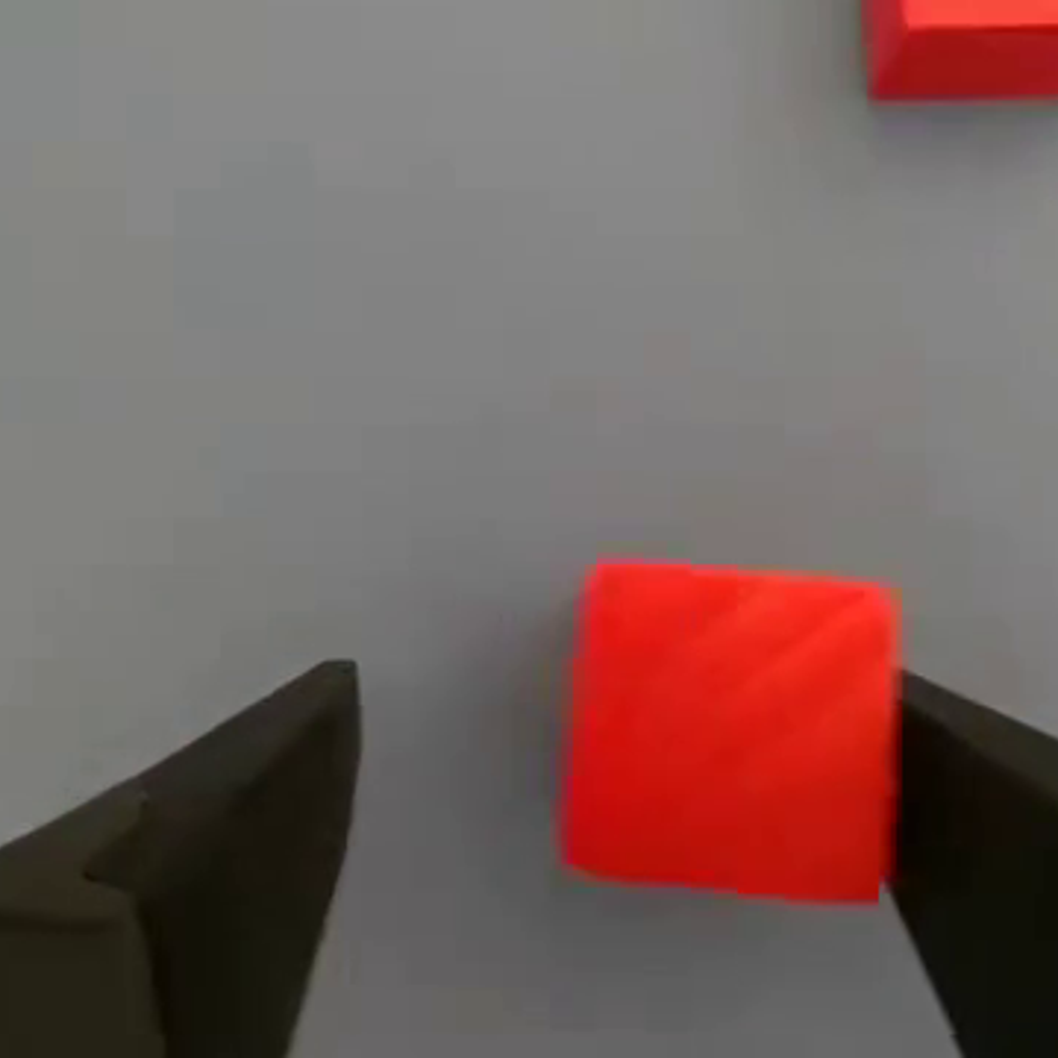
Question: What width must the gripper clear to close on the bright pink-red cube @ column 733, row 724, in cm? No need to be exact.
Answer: 3 cm or so.

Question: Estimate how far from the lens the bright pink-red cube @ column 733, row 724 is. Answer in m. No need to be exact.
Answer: Depth: 0.08 m.

